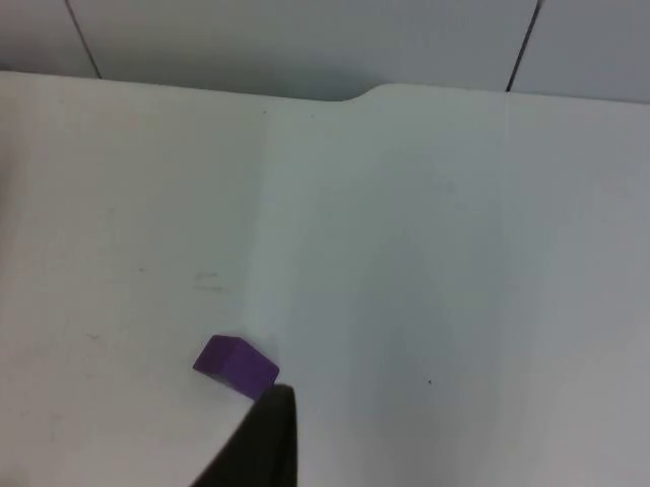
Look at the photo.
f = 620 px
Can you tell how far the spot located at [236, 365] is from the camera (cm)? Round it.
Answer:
42 centimeters.
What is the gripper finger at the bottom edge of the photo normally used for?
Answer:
Grasping and holding objects
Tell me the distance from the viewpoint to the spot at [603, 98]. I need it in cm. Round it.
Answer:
56 centimeters.
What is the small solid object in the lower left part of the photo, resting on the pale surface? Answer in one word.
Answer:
Block
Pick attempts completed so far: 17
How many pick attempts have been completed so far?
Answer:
So far, 17 pick attempts have been completed.
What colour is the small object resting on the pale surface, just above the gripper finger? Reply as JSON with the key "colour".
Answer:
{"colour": "purple"}
